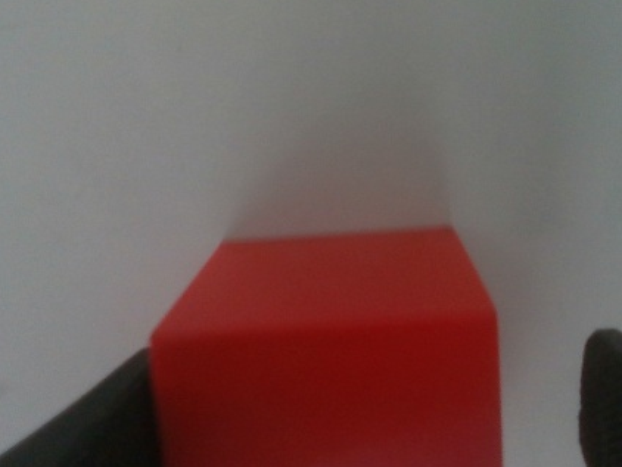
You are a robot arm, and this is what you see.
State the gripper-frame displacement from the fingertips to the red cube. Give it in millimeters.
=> 9 mm to the left / 17 mm up / 13 mm back
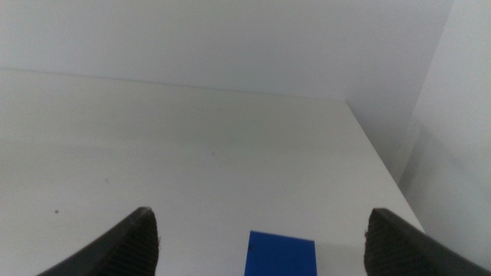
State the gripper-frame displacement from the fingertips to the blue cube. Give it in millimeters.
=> 19 mm to the right / 98 mm down / 109 mm forward
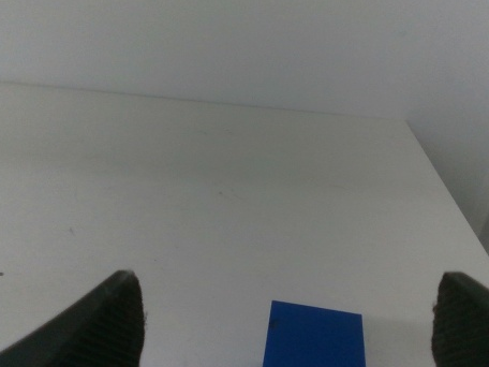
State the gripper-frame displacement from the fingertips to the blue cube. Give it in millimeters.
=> 18 mm to the right / 95 mm down / 108 mm forward
